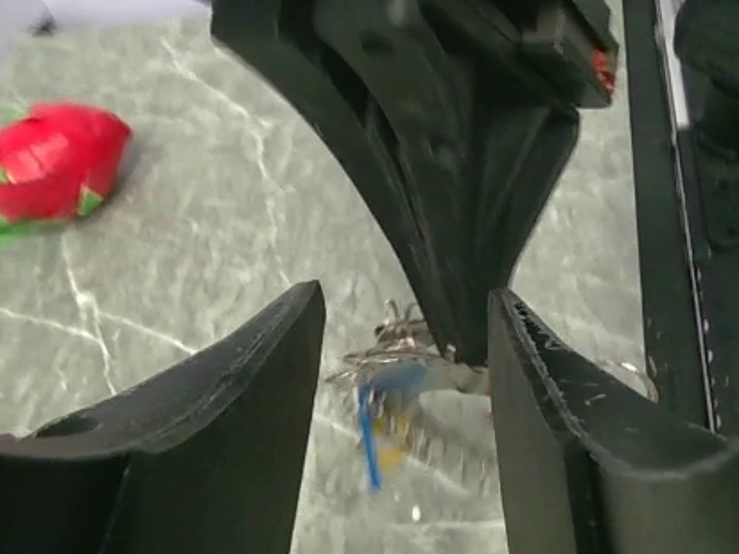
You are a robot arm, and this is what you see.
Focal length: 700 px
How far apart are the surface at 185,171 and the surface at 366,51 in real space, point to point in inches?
21.1 in

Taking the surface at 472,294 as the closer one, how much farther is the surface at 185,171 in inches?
17.8 in

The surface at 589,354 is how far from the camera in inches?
17.3 in

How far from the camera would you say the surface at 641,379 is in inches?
16.6 in

